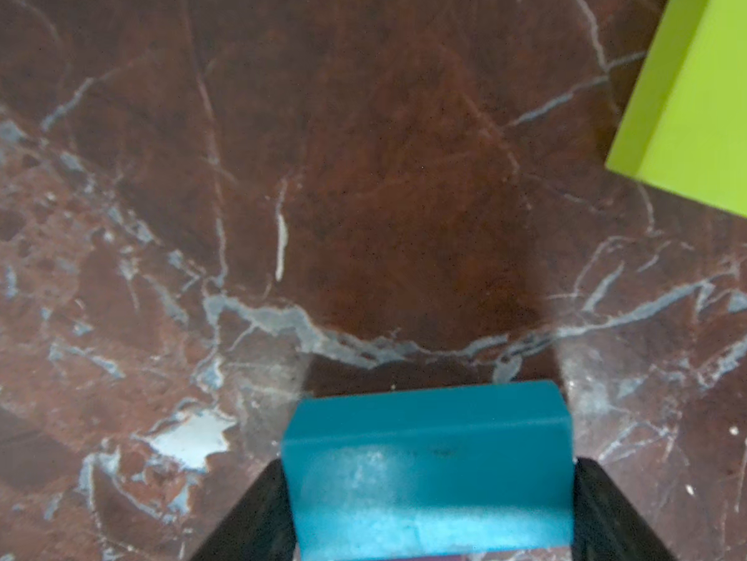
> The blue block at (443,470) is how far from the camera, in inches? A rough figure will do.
3 in
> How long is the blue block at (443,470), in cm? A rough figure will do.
6 cm
